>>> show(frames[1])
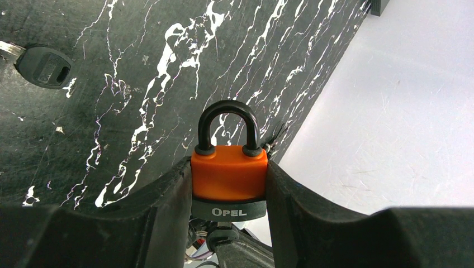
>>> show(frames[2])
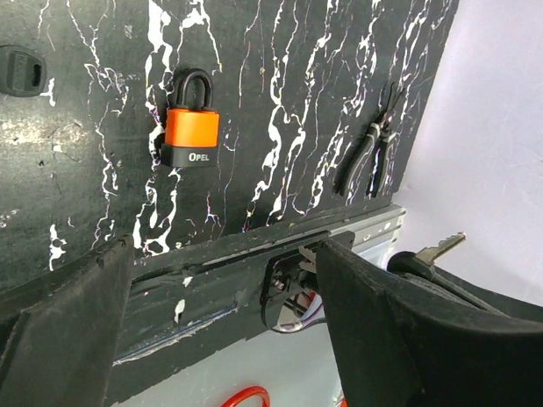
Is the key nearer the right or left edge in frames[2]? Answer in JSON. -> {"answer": "left"}
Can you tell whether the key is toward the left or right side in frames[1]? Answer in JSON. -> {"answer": "left"}
